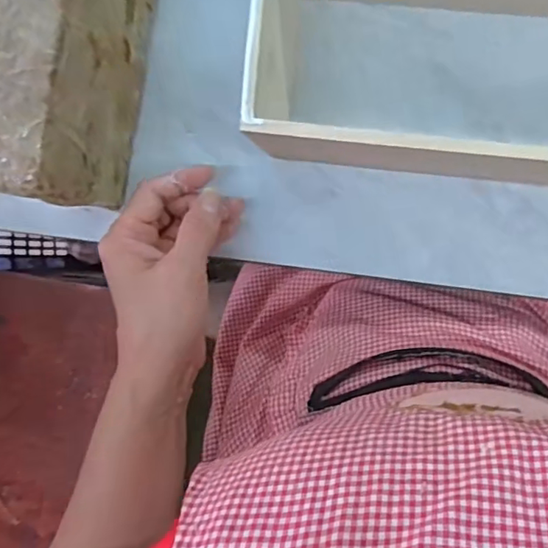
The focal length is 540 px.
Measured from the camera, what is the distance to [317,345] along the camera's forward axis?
0.424 metres

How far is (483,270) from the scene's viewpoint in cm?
37.3

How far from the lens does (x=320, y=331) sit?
16.92 inches

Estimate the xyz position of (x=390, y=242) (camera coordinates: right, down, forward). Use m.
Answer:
(0.087, -0.023, 0.388)

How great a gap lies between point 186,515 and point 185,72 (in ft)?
1.046

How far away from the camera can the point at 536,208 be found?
35.6 centimetres

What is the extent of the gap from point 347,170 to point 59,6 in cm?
19.7

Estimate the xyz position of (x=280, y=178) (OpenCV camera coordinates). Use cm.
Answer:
(0.8, -7.2, 41.4)

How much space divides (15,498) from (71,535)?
0.490 metres

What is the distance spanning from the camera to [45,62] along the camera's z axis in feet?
1.091

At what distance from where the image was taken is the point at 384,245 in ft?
1.278

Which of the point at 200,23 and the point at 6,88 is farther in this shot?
the point at 200,23

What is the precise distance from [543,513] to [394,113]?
290mm

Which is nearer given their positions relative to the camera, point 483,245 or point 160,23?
point 483,245

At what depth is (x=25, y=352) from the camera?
2.490 ft

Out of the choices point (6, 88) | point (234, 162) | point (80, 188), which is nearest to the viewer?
point (6, 88)

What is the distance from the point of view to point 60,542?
342 millimetres

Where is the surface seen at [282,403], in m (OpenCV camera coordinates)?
(0.009, 0.096, 0.404)

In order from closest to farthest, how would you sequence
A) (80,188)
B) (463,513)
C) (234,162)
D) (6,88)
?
1. (463,513)
2. (6,88)
3. (80,188)
4. (234,162)

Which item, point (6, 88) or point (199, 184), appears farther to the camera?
point (199, 184)

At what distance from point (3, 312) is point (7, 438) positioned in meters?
0.164

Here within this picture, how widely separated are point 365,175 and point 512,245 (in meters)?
0.119

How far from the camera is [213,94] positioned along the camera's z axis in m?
0.421
